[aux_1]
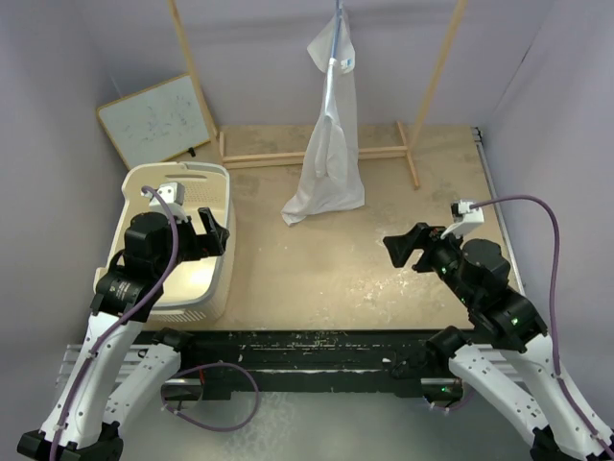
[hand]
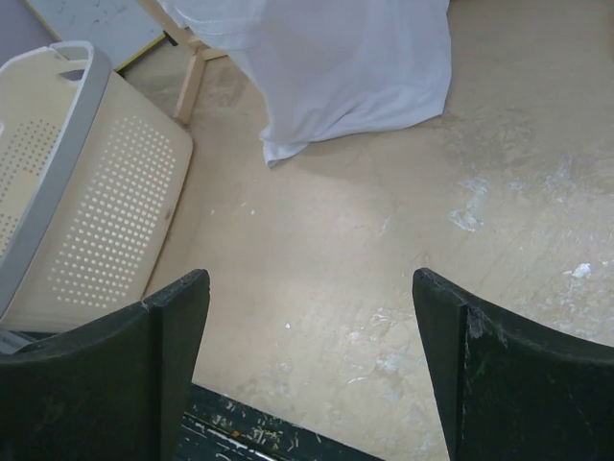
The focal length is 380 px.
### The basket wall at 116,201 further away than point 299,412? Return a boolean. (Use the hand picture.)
True

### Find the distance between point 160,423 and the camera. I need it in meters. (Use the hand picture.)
Maybe 0.101 meters.

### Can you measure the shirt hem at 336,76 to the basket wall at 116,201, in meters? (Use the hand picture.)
Around 0.316 meters.

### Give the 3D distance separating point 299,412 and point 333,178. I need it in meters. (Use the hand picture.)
About 0.276 meters apart.

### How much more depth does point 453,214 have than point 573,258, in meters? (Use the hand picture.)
Point 453,214 sits 0.060 meters further back.

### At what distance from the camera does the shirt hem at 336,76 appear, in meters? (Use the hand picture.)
Estimated at 0.433 meters.

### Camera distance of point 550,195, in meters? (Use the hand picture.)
I'd say 0.362 meters.

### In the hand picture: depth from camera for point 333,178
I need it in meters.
It's roughly 0.477 meters from the lens.

